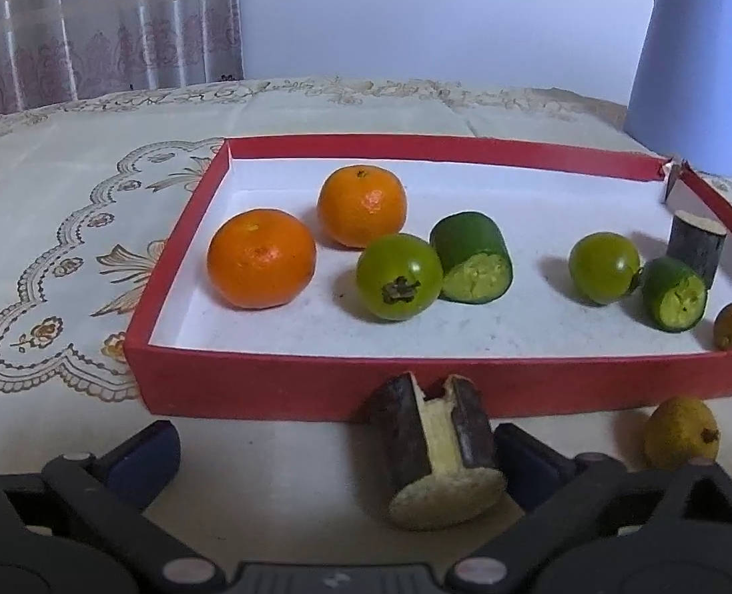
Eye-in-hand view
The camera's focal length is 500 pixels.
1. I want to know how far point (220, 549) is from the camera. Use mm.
123 mm
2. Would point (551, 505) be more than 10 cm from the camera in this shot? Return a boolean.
False
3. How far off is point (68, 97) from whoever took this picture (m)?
0.773 m
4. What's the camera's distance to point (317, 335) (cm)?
19.7 cm
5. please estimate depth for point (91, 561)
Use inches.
2.2 in
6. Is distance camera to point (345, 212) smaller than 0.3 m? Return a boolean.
True
